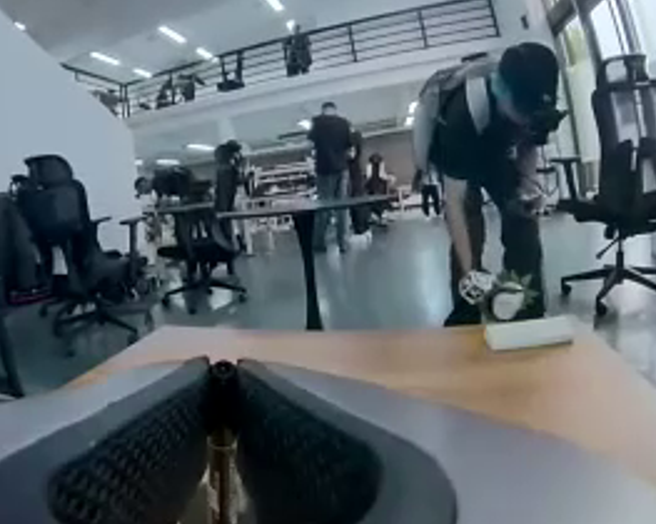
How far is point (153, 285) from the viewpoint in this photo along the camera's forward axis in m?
3.188

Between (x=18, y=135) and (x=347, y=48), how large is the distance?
213.35 inches

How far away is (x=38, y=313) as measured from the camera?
2.520m

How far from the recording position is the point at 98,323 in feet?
7.621

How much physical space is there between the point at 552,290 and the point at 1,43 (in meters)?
5.477

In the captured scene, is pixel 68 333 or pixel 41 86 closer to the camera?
pixel 68 333

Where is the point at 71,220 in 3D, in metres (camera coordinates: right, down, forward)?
(-1.343, -0.173, 1.679)

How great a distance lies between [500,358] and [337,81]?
20.483ft

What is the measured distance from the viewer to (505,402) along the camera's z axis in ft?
1.898

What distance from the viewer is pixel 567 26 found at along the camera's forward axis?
13.911 ft

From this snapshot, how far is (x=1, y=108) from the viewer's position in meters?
2.700

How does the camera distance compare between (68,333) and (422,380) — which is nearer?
(422,380)

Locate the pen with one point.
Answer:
(223, 482)

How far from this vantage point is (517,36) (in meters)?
5.031

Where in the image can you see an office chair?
(637, 173)

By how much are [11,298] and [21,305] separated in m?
0.150

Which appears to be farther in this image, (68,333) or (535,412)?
(68,333)

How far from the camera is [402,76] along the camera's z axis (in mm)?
5897

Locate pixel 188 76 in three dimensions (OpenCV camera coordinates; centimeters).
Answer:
(-265.4, -363.3, 639.7)
